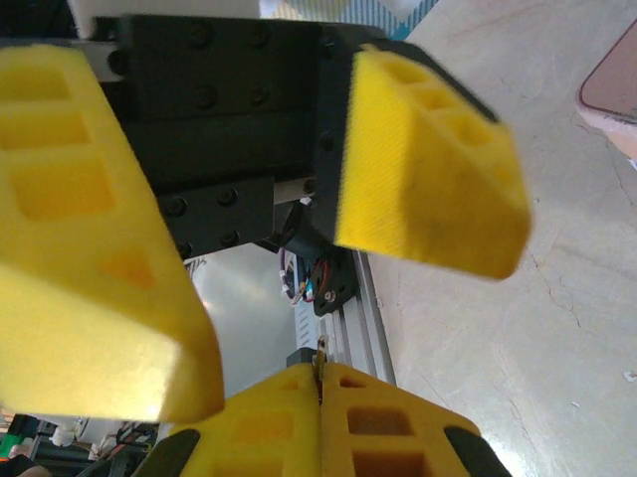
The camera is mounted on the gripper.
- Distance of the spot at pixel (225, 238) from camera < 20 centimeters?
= Yep
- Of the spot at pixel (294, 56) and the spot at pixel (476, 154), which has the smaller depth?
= spot at pixel (476, 154)
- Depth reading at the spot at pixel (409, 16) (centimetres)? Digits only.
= 61.6
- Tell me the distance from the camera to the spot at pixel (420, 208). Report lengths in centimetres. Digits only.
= 9.3
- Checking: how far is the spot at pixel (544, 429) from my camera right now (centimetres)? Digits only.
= 23.7
